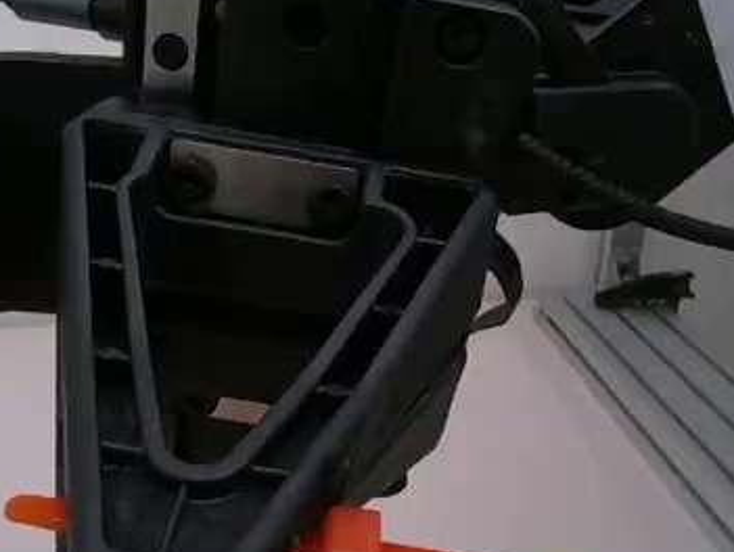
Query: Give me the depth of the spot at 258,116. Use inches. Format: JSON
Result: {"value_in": 5.4}
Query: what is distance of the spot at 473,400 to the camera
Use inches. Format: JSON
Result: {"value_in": 29.8}
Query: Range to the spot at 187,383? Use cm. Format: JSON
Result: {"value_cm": 12.6}
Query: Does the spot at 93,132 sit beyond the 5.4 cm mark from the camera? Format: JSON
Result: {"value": true}
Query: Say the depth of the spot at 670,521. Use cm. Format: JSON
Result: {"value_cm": 59.4}
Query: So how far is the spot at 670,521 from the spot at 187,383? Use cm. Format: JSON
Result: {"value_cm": 55.7}
